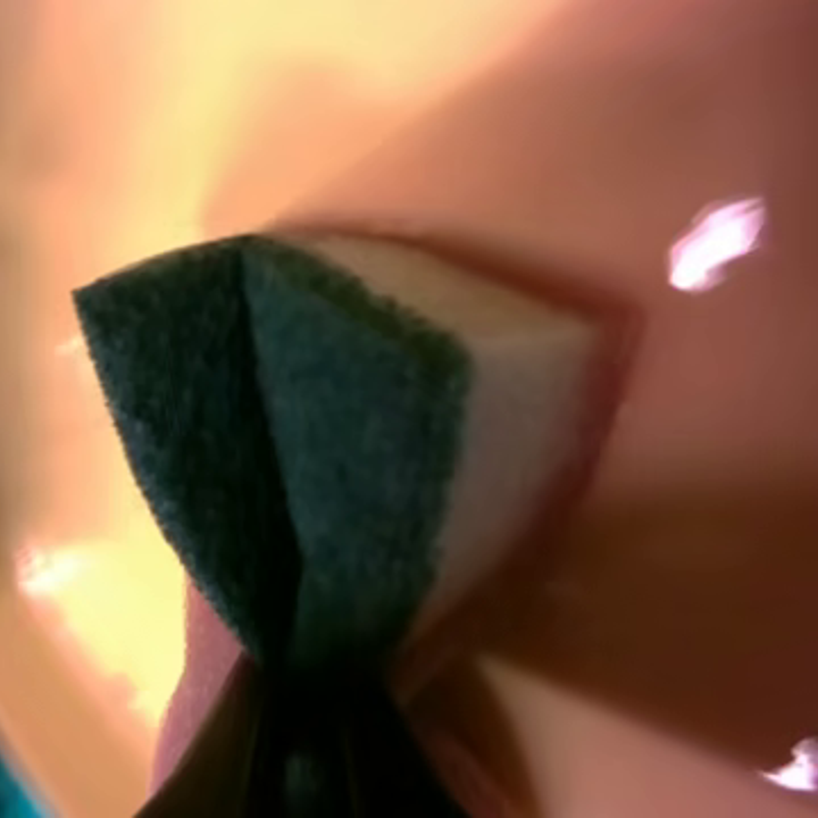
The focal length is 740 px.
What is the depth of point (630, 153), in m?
0.069
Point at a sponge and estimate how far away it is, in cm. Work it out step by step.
Position in the image: (341, 385)
Opposite edges: (152, 506), (590, 335)
Span in the image = sqrt((590 - 152)^2 + (506 - 335)^2) = 470 px
True span ≈ 4.8 cm
Distance from the camera = focal length * true span / span in the image = 740 * 4.8 / 470 = 7.6 cm
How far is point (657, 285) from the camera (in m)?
0.070
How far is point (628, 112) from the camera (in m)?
0.068
